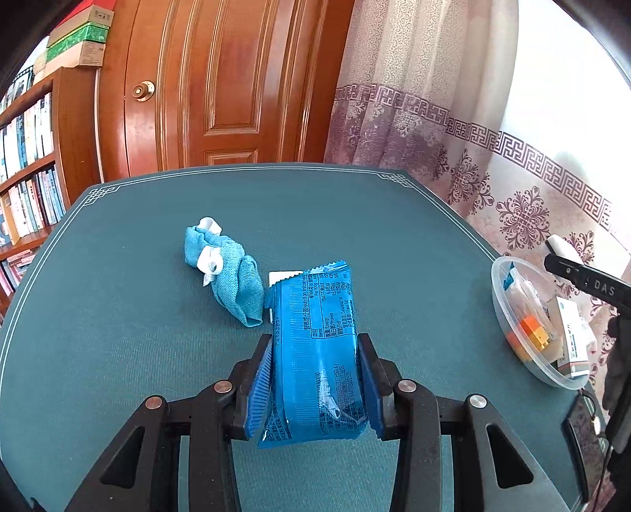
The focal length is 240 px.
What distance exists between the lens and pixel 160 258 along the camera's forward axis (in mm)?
221

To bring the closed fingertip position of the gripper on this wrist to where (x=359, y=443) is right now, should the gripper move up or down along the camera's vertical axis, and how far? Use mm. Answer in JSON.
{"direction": "down", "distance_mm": 75}

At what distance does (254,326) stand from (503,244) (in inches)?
19.45

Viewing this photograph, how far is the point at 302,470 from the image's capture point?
113 mm

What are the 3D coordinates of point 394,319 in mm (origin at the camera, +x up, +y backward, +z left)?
(-40, -214, -71)

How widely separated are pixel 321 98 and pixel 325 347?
869mm

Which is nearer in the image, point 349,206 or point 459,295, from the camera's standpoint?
point 459,295

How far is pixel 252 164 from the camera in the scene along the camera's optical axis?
1.455ft

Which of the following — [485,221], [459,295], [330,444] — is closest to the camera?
[330,444]

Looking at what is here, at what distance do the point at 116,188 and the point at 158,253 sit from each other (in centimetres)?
27.3

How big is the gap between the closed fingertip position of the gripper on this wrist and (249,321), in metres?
0.077

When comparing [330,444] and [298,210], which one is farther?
[298,210]

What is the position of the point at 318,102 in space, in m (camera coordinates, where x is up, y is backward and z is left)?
(0.609, -0.687, -0.003)

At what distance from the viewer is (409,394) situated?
0.072 m

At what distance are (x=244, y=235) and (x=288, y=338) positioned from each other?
19.1cm

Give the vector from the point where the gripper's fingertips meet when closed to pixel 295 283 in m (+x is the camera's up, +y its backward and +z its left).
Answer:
(0.031, -0.001, 0.012)

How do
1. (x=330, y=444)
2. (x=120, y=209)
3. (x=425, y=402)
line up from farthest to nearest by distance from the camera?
1. (x=120, y=209)
2. (x=330, y=444)
3. (x=425, y=402)

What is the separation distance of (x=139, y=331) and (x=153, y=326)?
1.4cm

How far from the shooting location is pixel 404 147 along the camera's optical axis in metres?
0.510

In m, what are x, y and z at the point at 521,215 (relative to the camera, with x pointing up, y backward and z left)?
(0.122, -0.343, -0.402)

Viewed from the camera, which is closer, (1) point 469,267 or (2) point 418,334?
(2) point 418,334

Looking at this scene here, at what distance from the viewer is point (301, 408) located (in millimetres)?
92

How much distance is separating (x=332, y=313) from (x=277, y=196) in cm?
27.8

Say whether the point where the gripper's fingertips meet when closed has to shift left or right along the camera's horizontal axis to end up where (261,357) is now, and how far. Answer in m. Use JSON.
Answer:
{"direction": "left", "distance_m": 0.024}

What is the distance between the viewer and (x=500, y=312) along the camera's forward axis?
0.213 m

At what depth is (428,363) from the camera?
0.183 m

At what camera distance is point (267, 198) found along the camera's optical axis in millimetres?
343
